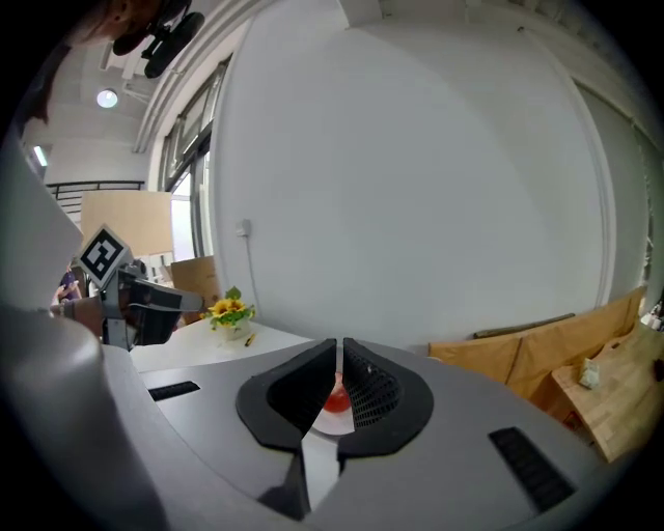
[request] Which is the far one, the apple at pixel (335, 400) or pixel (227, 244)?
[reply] Pixel (227, 244)
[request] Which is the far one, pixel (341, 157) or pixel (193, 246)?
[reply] Pixel (193, 246)
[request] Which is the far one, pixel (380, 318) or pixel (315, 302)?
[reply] Pixel (315, 302)
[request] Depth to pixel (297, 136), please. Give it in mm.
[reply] Approx. 570 millimetres
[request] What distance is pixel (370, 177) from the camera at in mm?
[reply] Approx. 505 millimetres
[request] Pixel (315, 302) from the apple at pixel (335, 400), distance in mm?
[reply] Approx. 451 millimetres
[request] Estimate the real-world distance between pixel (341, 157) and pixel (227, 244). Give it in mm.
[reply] Approx. 828 millimetres
